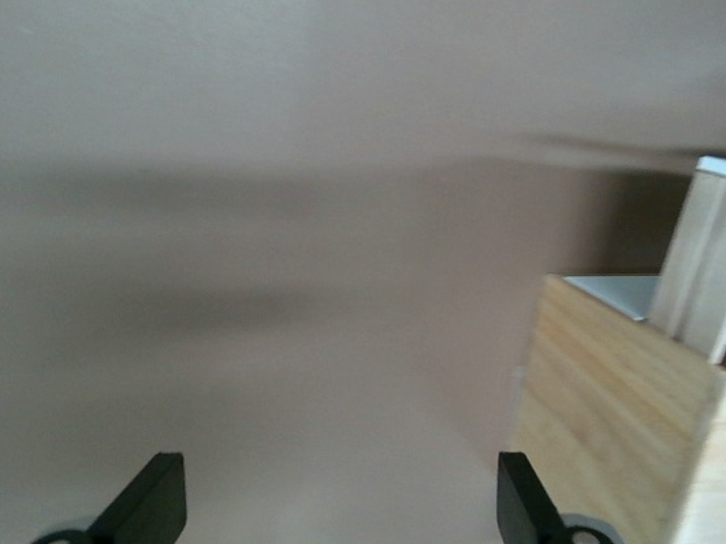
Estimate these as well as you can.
Give the depth of the point at [131, 536] relative to the camera. Report lengths in centimeters. Leave out the unit.
12.1
If you stretched a string from the cabinet near [618, 408] straight to the point at [108, 330], how long would it be, in centimeters? Leave out the unit.
41.3
What's the camera depth reading for the cabinet near [618, 408], in centimeters? Leave out the unit.
42.5
the point at [380, 432] further from lens than the point at [378, 233]
Yes
please estimate depth for the point at [108, 330]
Report lengths in centimeters. Leave out the unit.
42.1
What's the distance to the point at [140, 380] from the camera position, in centimeters? Leave out the unit.
44.3
What is the depth value of the point at [59, 390], in centimeters? Leave out the unit.
42.6
please estimate depth for the point at [572, 405]
Report lengths in centimeters. Leave out the unit.
48.3
